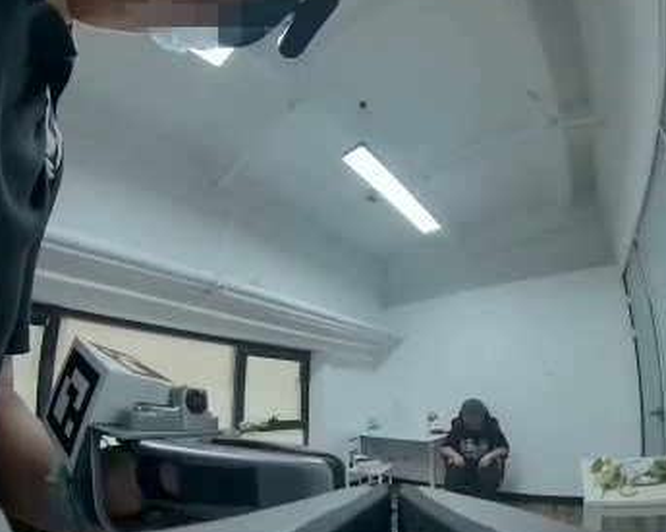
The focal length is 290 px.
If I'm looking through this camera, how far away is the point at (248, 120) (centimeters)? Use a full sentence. The distance between the lens and the point at (248, 120) is 252.3 cm.
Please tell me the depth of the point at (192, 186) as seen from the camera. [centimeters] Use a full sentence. The distance from the camera to the point at (192, 186) is 277.0 cm.
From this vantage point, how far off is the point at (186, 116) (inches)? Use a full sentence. Along the camera's viewing axis, the point at (186, 116) is 96.9 in out.
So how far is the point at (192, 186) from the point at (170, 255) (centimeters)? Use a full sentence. The actual distance between the point at (192, 186) and the point at (170, 255) is close to 71.3 cm.
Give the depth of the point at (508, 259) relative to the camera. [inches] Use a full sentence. From the lens, the point at (508, 259) is about 126.0 in away.
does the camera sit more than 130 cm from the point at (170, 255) Yes.
